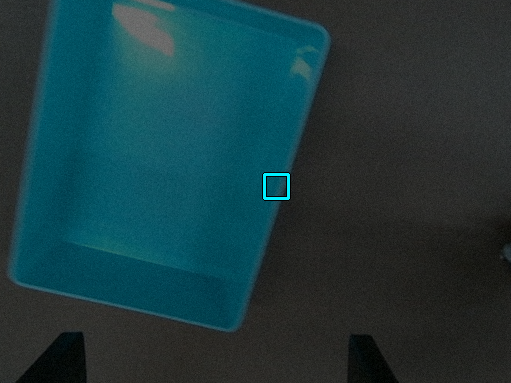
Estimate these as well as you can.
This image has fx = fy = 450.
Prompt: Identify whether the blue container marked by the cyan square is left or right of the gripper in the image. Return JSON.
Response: {"result": "right"}

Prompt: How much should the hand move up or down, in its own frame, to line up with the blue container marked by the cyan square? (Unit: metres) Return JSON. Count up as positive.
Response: {"up_m": 0.042}

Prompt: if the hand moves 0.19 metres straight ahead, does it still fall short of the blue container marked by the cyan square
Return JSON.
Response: {"result": true}

